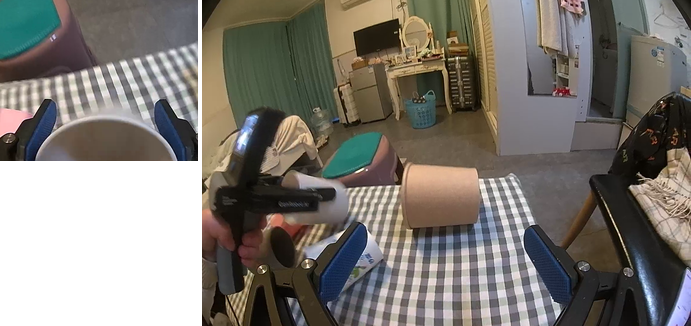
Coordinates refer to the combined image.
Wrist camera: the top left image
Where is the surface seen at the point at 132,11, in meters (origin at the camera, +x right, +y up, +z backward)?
(0.214, 0.437, -1.076)

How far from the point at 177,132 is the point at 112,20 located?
1.04m

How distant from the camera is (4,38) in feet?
1.25

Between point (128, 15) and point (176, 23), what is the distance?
0.30 m

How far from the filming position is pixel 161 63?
23.5 cm

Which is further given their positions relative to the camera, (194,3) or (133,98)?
(194,3)

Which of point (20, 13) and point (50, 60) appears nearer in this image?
point (50, 60)

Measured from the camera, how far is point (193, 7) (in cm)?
103.3

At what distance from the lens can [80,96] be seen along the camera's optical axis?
0.23 metres

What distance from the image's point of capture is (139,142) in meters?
0.08

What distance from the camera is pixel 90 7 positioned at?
1149 mm

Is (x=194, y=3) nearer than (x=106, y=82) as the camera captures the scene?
No

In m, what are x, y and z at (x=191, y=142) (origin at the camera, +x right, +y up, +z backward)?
(0.041, -0.029, -0.071)

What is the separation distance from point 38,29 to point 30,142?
351 millimetres

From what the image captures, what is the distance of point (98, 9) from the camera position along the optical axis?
3.692ft

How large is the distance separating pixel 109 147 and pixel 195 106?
0.15 meters

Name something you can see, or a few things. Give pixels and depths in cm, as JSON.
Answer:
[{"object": "pink block", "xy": [9, 122], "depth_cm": 15.8}]

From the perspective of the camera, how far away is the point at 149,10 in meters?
1.06
